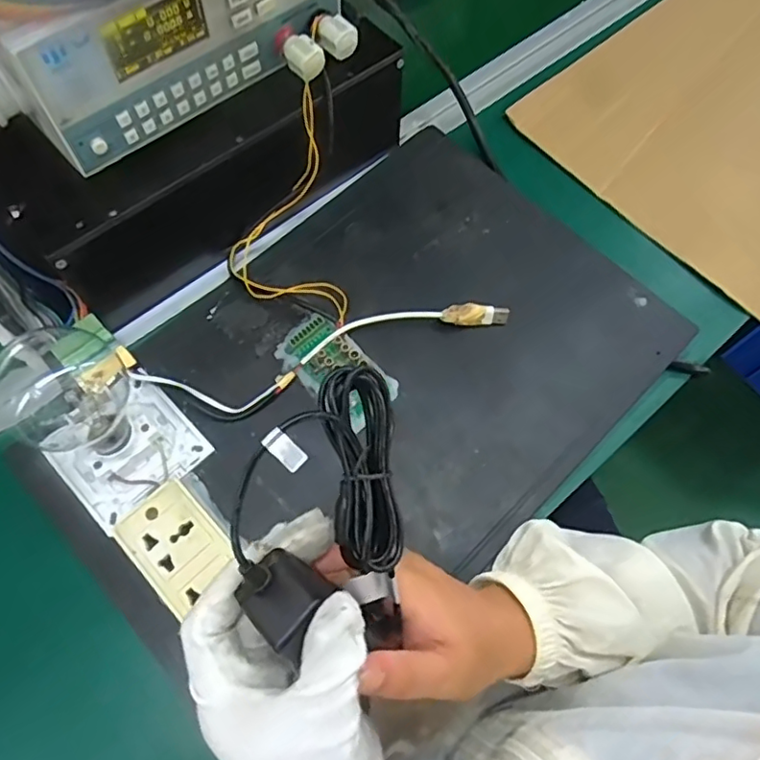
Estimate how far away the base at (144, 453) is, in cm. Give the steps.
Edges: (76, 497), (181, 411)
True size ≈ 9.3 cm
Size in the image = √((181 − 76)² + (497 − 411)²) = 136 px
Focal length ≈ 590 px
Distance from the camera = focal length × true size / size in the image = 590 × 9.3 / 136 = 40.3 cm
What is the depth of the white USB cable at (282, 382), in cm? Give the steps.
Edges: (173, 387), (510, 310)
True size ≈ 25.9 cm
Size in the image = √((510 − 173)² + (387 − 310)²) = 346 px
Distance from the camera = focal length × true size / size in the image = 590 × 25.9 / 346 = 44.2 cm
